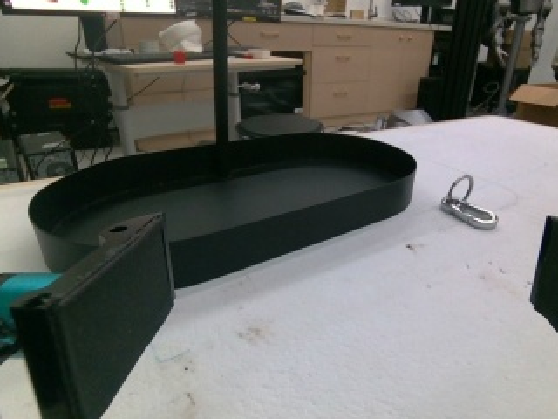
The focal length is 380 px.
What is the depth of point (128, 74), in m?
1.216
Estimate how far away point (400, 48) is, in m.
3.201
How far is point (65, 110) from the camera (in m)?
2.255
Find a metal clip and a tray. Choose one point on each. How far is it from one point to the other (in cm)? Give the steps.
Metal clip: pixel (476, 215), depth ≈ 29.1 cm
Tray: pixel (258, 196), depth ≈ 32.3 cm
Gap across the image ≈ 17.3 cm
Depth gap = 32.3 - 29.1 = 3.2 cm
Straight-line distance = √(gap across the image² + depth gap²) = √(17.3² + 3.2²) = 17.6 cm
